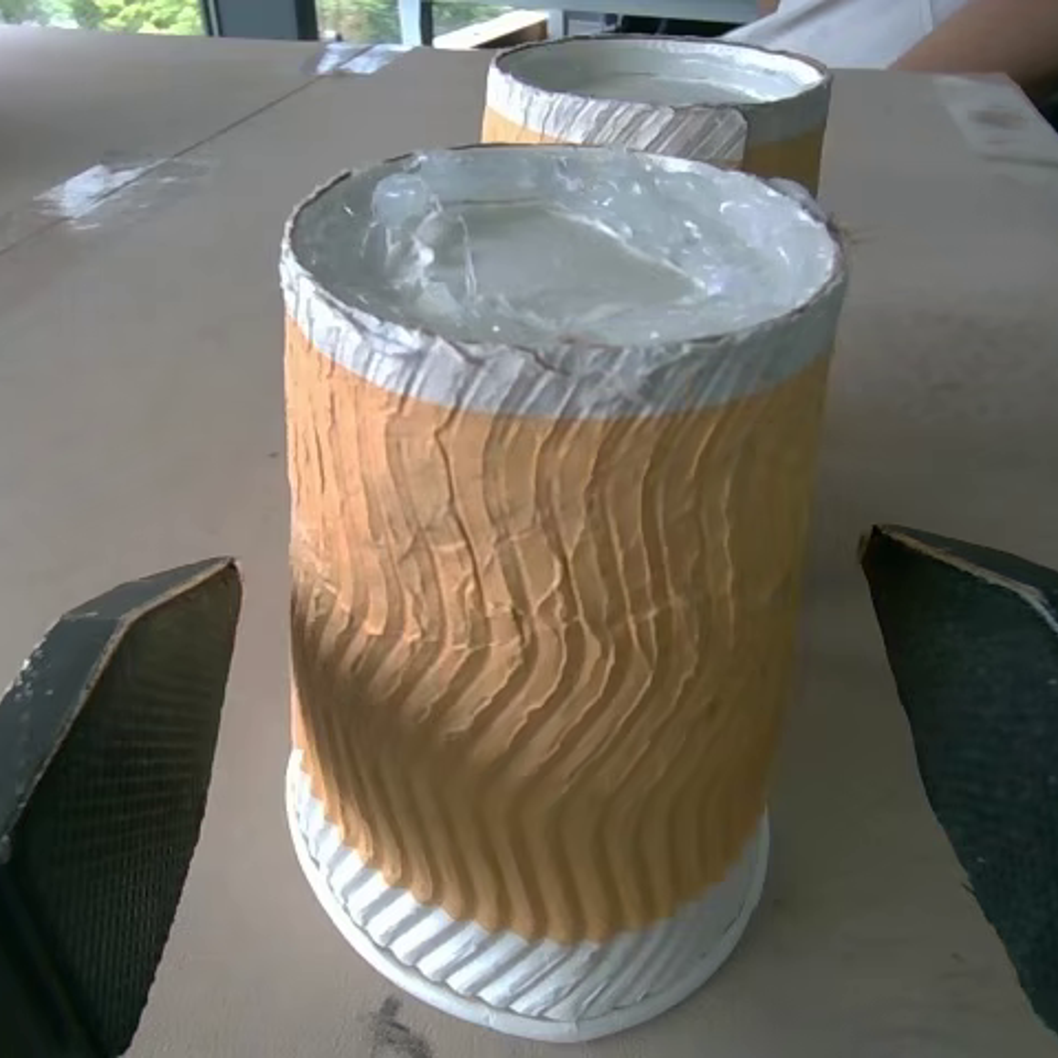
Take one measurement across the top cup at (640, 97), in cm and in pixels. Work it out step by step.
True size ≈ 5.4 cm
Edges: (489, 74), (822, 125)
Size in the image = sqrt((822 - 489)^2 + (125 - 74)^2) = 337 px
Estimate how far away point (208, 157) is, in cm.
38.1
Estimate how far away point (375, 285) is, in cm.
8.1
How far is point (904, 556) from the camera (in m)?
0.088
